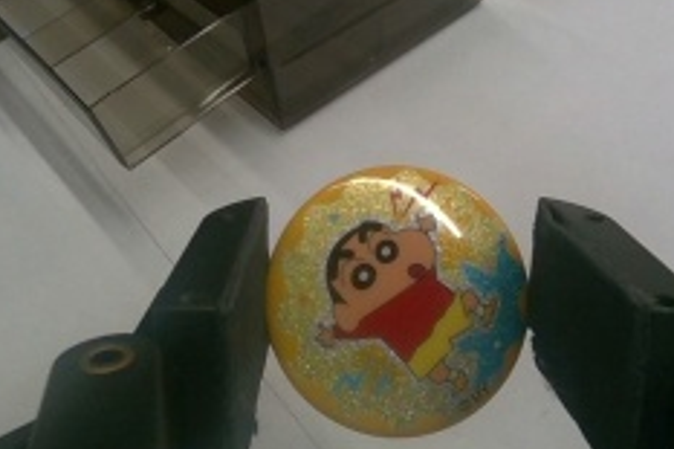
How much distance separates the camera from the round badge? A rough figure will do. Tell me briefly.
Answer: Estimated at 3 inches.
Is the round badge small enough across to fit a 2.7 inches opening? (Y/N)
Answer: Y
